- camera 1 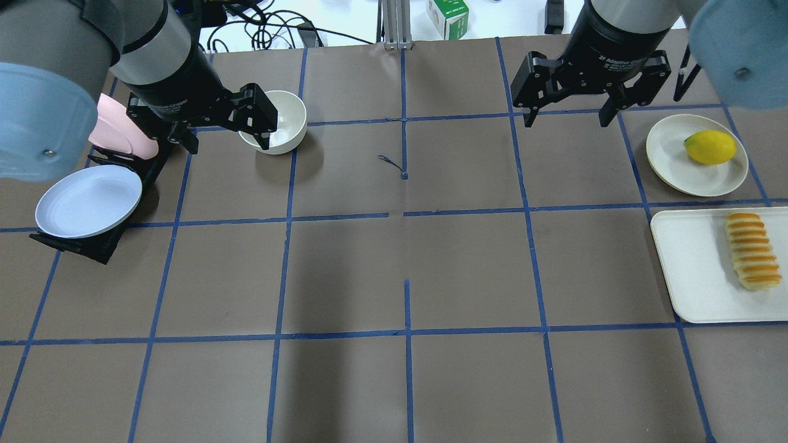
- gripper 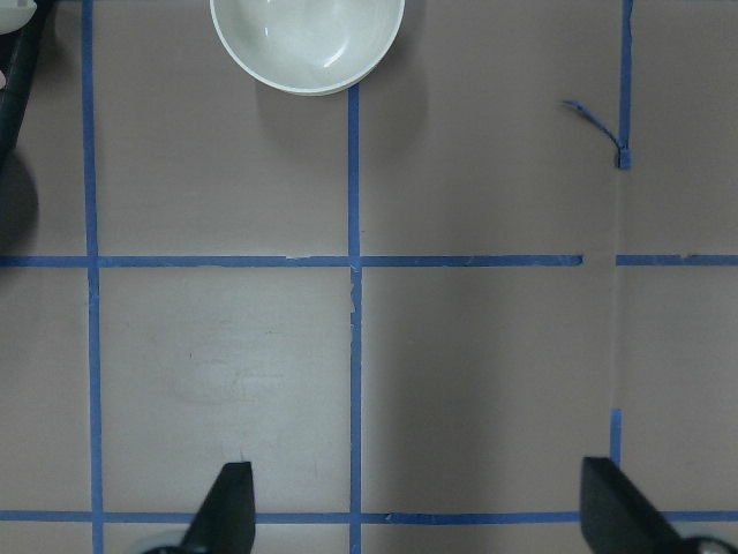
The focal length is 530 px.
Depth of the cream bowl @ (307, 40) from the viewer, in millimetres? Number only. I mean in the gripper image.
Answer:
473
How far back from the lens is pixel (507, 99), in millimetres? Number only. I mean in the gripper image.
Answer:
480
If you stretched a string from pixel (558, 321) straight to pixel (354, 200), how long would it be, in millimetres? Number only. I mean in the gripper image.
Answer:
216
